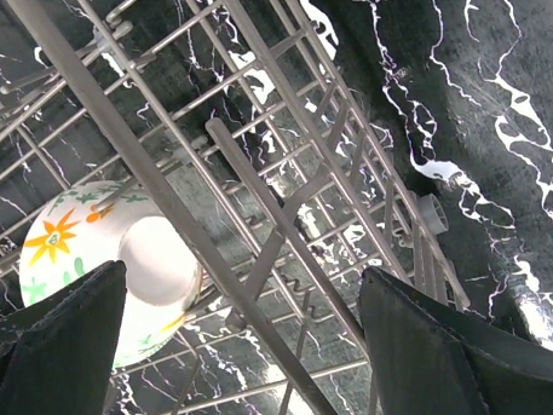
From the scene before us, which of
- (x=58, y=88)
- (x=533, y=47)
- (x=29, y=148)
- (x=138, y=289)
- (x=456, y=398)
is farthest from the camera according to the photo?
(x=29, y=148)

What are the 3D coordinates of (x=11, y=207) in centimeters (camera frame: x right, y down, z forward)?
(-25.0, 0.0, 42.8)

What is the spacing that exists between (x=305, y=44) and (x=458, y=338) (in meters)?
0.256

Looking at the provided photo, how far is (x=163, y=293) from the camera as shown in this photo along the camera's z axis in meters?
0.265

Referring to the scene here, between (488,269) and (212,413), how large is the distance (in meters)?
0.323

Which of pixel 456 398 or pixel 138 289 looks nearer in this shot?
pixel 456 398

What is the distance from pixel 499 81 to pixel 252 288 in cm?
25.6

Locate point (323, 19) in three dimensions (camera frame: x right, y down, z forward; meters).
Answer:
(0.029, -0.117, 0.301)

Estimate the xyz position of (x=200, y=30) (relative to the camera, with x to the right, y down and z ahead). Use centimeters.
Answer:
(-5.2, -11.9, 31.8)

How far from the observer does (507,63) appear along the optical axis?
29.3 cm

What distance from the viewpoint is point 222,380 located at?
47.9 centimetres

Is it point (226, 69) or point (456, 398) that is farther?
point (226, 69)

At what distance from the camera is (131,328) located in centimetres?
25.8

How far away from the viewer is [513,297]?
1.203 feet

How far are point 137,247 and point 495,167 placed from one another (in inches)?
9.30

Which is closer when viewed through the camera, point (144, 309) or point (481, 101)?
point (144, 309)

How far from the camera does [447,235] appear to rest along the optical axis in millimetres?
353

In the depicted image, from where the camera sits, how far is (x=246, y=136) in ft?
1.141

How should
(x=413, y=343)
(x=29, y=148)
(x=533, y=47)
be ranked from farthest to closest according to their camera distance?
(x=29, y=148)
(x=533, y=47)
(x=413, y=343)

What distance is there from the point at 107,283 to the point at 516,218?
0.978 feet

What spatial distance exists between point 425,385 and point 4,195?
0.434 metres

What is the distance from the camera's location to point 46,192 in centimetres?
41.1

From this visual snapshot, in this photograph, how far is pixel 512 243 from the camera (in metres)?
0.346
